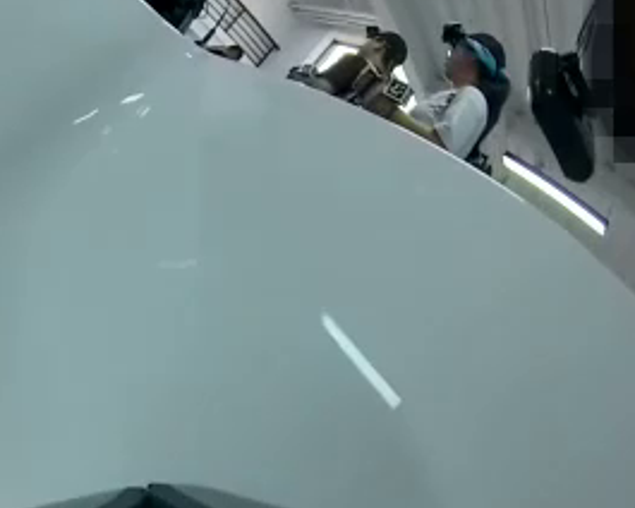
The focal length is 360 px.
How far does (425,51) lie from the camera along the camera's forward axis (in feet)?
12.515

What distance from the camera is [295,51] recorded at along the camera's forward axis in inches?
334.59

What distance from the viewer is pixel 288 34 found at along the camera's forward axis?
8911mm

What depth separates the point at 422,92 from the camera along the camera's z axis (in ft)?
13.704

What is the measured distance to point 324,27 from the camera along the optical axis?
8512 mm

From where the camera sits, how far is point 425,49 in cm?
379.4

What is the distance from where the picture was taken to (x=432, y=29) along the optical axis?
351.5 cm
